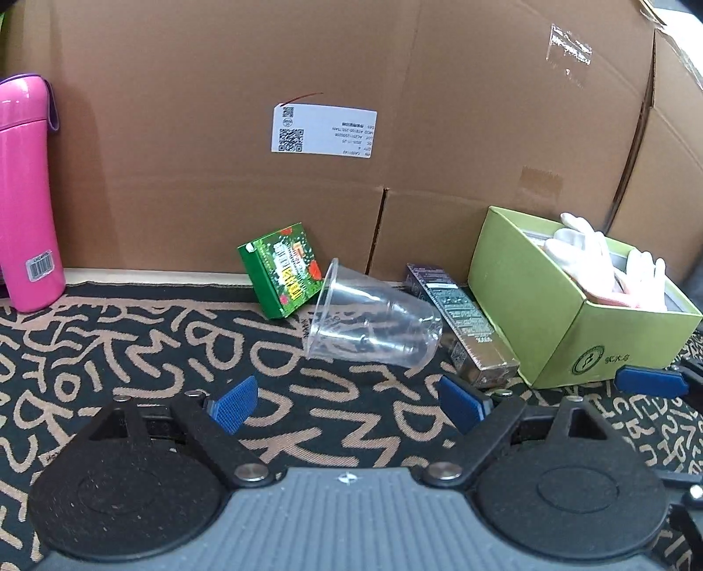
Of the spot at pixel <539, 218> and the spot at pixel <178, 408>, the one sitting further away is the spot at pixel <539, 218>.
